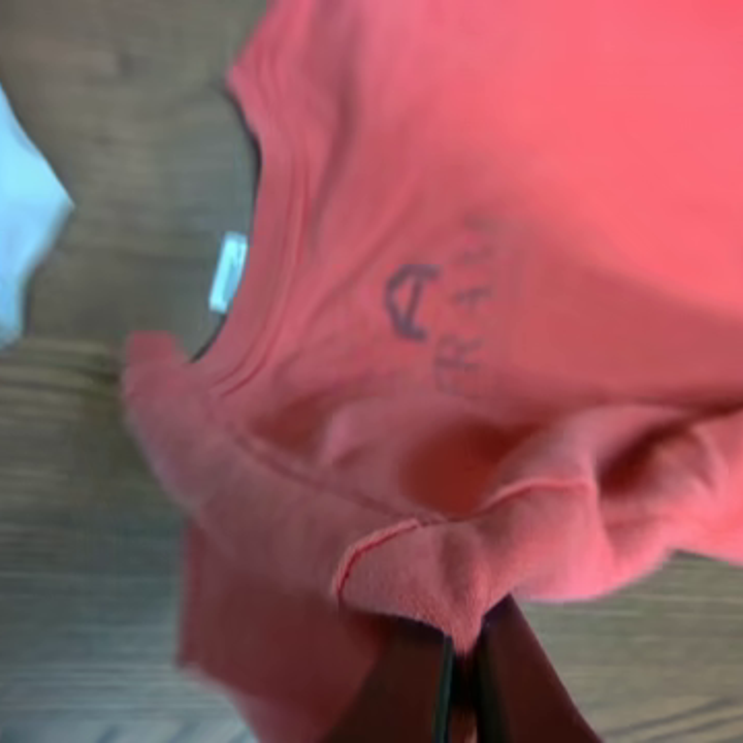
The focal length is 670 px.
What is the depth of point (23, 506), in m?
0.271
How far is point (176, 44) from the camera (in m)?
0.285
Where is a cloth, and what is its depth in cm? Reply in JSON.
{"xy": [682, 298], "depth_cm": 36.8}
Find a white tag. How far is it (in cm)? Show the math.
Pixel: (232, 259)
Edge pixels: (219, 313), (239, 233)
Apparent span = √((239 − 219)² + (313 − 233)²) = 82 px
True span ≈ 3.6 cm
Distance = focal length × true span / apparent span = 670 × 3.6 / 82 = 29.4 cm
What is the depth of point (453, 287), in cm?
32.7
